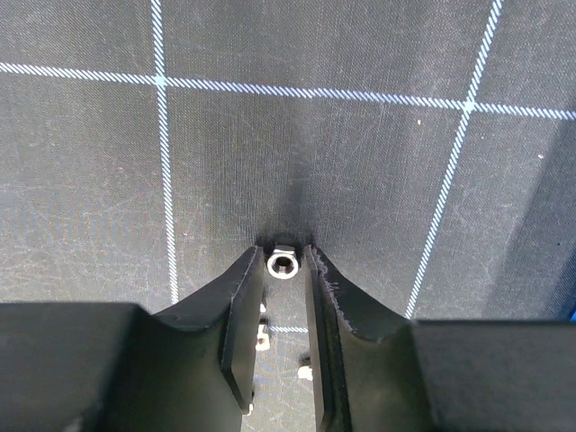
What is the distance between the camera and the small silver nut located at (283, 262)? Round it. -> 15 cm
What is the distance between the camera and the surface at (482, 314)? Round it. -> 16 cm
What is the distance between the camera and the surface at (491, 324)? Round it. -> 3 cm
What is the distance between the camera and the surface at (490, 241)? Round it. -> 14 cm
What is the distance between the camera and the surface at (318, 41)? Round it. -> 12 cm
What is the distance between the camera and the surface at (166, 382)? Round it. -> 4 cm
